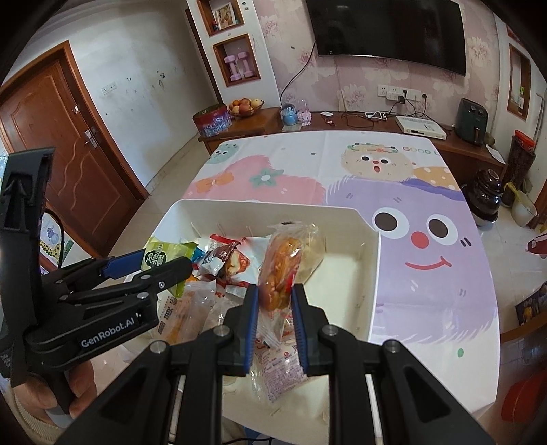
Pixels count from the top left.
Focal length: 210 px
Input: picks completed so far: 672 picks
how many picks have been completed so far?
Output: 672 picks have been completed so far.
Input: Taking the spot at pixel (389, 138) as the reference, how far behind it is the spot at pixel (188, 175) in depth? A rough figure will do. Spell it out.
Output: One thousand four hundred ninety-three millimetres.
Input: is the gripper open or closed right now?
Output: Closed on a packet
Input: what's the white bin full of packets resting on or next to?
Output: The white bin is next to the table with the cartoon-face cover.
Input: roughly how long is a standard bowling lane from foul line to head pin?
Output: A standard bowling lane is about 18.3 metres (60 feet) from the foul line to the head pin.
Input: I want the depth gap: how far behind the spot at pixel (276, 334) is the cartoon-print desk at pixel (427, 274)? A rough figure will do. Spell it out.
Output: One hundred ten millimetres.
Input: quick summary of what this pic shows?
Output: A black gripper holds a packet over a white bin of packaged items, beside a cartoon-print table in a room with a wall-mounted TV and a wooden door.
